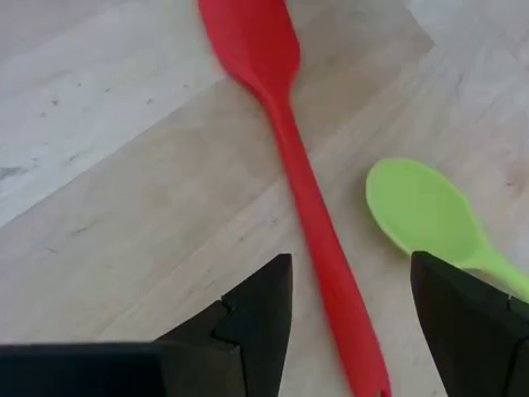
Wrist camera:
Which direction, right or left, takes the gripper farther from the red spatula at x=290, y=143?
right

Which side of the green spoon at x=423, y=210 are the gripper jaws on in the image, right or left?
left

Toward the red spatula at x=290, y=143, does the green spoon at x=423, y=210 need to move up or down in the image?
up

